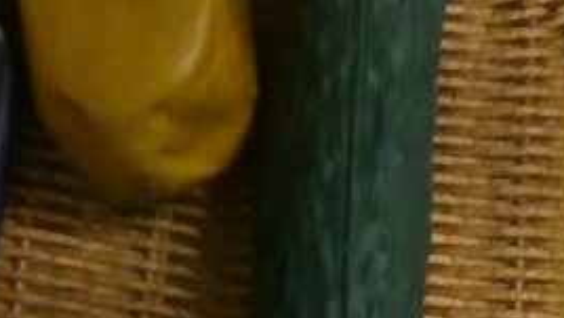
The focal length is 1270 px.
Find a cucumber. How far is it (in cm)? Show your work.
Position in the image: (350, 68)
Opposite edges: (262, 181), (430, 192)
Apparent size = √((430 - 262)² + (192 - 181)²) = 168 px
Physical size ≈ 3.6 cm
Depth = focal length × physical size / apparent size = 1270 × 3.6 / 168 = 27.2 cm
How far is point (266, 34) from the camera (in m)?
0.33
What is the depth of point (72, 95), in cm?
27.4
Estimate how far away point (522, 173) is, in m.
0.31
